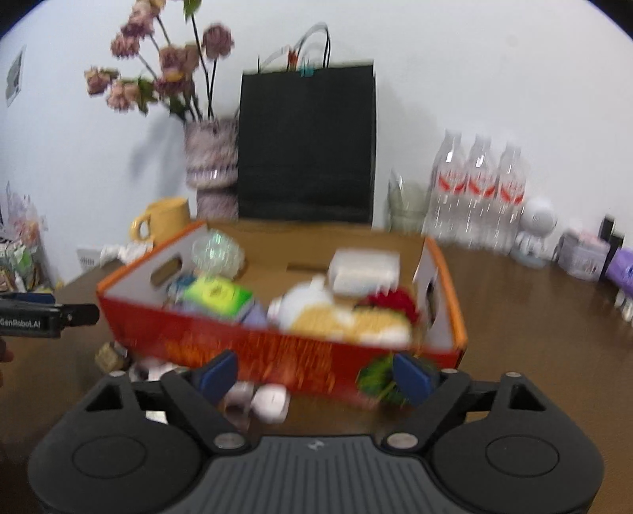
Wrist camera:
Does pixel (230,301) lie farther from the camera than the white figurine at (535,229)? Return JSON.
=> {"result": false}
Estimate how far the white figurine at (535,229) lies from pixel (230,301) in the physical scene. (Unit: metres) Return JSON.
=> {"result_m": 0.555}
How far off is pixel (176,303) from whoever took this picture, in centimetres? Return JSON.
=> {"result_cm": 30.4}
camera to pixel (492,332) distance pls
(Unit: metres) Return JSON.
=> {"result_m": 0.299}
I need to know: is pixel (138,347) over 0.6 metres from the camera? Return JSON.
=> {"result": false}
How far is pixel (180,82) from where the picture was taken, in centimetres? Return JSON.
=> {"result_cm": 38.4}
